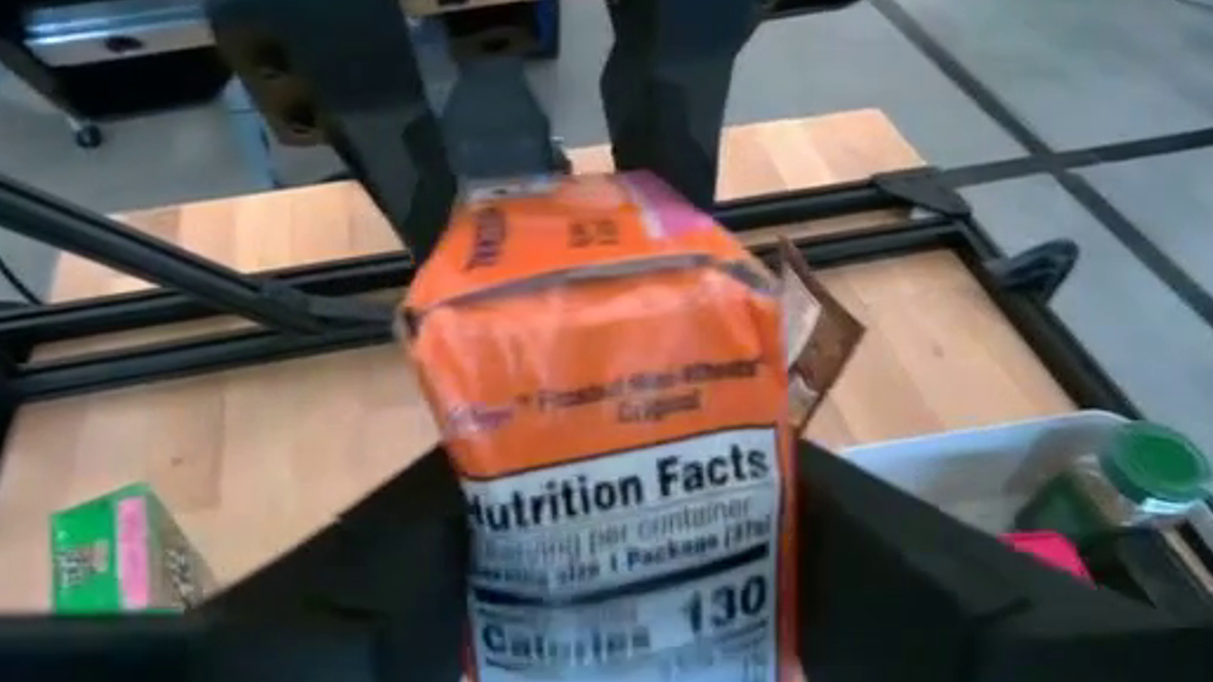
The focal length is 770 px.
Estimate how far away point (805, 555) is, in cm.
8.8
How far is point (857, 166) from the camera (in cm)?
67.4
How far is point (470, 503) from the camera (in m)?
0.085
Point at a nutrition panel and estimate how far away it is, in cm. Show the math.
Position in the image: (619, 548)
Endpoints: (470, 604), (774, 592)
Span in pixels = √((774 - 470)² + (604 - 592)²) = 304 px
True span ≈ 3.5 cm
Depth = focal length · true span / span in pixels = 770 · 3.5 / 304 = 8.9 cm
